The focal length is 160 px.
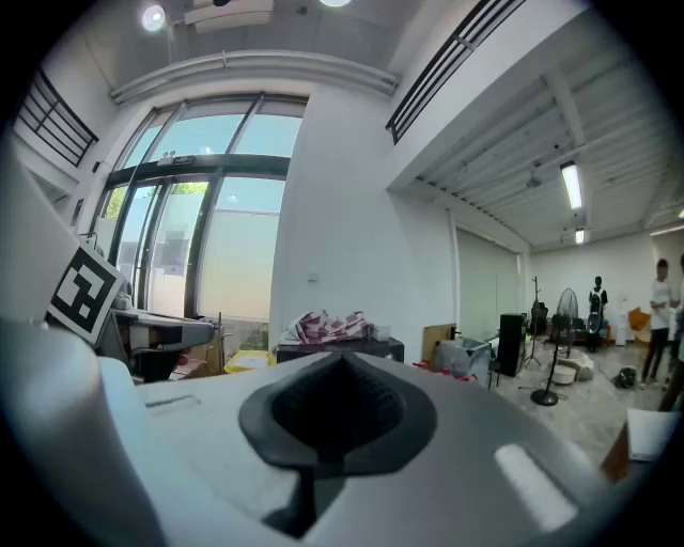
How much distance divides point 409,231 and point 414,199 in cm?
49.6

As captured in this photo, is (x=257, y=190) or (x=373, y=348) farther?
(x=257, y=190)

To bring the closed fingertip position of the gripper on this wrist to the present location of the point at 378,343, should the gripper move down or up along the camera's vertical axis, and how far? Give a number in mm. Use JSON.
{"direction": "down", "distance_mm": 284}

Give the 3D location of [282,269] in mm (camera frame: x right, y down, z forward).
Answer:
(-545, -37, 1394)

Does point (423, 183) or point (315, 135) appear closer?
point (315, 135)

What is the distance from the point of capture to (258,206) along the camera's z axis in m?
1.680

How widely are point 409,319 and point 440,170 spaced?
1873 mm

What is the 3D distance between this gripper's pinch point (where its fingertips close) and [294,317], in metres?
1.383

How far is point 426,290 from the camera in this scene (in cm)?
179.7

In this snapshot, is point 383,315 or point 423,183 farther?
point 423,183

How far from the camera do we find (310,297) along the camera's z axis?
1.435 metres

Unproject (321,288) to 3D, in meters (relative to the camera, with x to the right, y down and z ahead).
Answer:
(-0.205, 0.140, 1.468)

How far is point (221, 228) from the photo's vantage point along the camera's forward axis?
1542 mm

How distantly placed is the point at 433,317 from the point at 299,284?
1.598 metres

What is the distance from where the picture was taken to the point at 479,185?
5.531 feet

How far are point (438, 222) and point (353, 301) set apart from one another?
1.630 meters

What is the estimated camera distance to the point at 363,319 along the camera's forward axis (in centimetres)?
83.6

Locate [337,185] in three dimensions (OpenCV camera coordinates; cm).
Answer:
(-6.7, -96.0, 161.7)

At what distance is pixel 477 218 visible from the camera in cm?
222.4

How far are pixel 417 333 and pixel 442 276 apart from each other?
82.0 centimetres

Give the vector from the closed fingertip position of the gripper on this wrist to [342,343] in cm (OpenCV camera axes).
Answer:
(0.3, 27.4, 61.5)

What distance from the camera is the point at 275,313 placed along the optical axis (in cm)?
133.6

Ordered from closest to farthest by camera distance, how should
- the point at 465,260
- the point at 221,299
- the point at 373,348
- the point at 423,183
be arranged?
1. the point at 373,348
2. the point at 221,299
3. the point at 423,183
4. the point at 465,260

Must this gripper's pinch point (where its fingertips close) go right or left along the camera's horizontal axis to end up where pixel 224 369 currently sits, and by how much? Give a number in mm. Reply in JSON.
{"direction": "left", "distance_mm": 769}

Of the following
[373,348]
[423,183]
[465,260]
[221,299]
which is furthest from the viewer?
[465,260]

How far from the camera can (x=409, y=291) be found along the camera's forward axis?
1.724 m

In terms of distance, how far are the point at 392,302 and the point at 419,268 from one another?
0.545 meters
